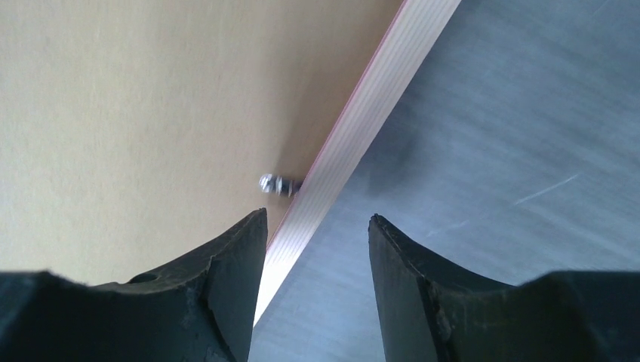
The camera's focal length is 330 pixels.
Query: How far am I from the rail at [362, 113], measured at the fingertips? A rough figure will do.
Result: About 5 centimetres
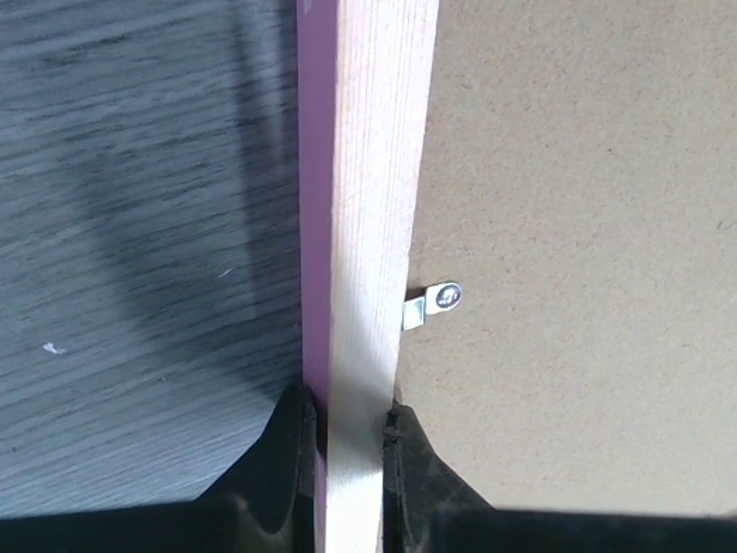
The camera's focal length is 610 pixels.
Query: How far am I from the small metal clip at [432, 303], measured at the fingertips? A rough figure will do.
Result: About 3 centimetres
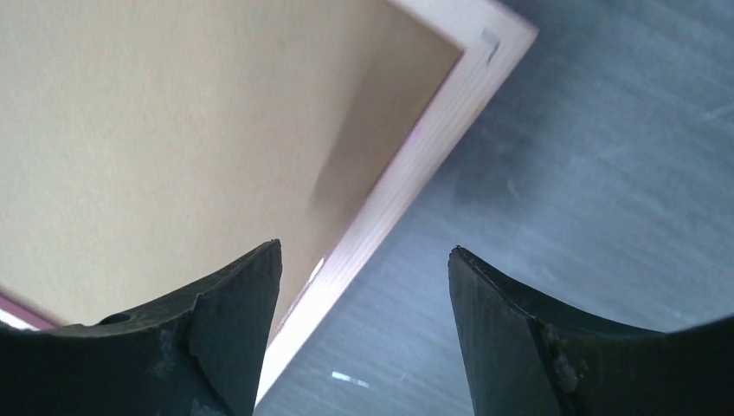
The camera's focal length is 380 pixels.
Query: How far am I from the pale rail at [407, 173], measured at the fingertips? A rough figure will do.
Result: About 4 centimetres
